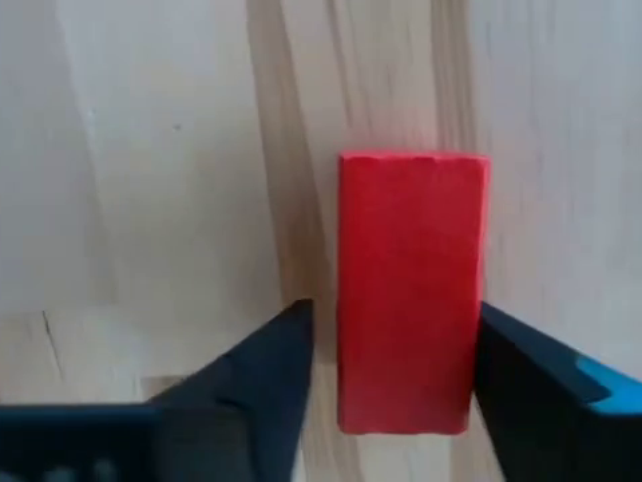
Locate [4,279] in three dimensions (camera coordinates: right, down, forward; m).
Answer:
(-0.086, 0.010, 0.125)

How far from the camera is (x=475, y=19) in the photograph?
102 millimetres

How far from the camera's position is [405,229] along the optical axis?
0.084 metres

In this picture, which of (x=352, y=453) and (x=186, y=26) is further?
(x=352, y=453)

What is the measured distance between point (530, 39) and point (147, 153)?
0.100 metres

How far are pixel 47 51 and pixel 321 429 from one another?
4.90 inches

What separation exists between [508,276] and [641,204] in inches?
1.58

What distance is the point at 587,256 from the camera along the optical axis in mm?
114

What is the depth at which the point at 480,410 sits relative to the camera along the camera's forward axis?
0.092 m

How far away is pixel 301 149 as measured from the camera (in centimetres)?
11.2

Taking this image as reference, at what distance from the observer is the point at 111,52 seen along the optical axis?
109 millimetres

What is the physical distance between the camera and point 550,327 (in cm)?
12.0

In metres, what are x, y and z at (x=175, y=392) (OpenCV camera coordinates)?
(-0.021, 0.022, 0.064)

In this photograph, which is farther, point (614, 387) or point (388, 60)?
point (388, 60)

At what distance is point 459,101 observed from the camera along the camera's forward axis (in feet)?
0.351

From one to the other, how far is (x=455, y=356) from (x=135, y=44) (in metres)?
0.104

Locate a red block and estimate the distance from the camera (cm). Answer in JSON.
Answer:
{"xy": [411, 295], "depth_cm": 8.7}

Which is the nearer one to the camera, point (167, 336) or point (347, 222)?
point (347, 222)
